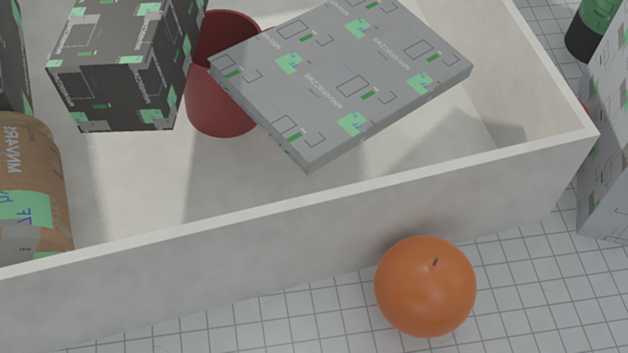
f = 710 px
Input: Which lies at the greater depth: the book at (338, 75) or the point at (147, 87)? Return JSON.
Output: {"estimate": "book at (338, 75)"}
Input: If I'm looking through this camera, how far away is the point at (443, 97), in millimeters? Return JSON.
Output: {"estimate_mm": 663}
Input: How far from the point at (349, 36) is the book at (338, 75), in millimeters? Return JSON.
Output: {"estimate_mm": 46}
Input: For the log: distance between the point at (596, 134) and the point at (380, 60), in millimeters? Return JSON.
Output: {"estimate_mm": 170}
Input: Please tell me the depth of the point at (349, 36) as seen from the camera. In millimeters, please. Return JSON.
Output: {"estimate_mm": 569}
Input: Depth-wise, which is further back, the point at (353, 15) or the point at (596, 134)? Return JSON.
Output: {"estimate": "point at (353, 15)"}
Input: Give me the depth of the point at (341, 246). In millimeters, please. Return JSON.
Output: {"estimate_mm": 517}
Input: What's the depth to the point at (380, 60), in millimeters? Return JSON.
Output: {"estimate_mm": 558}
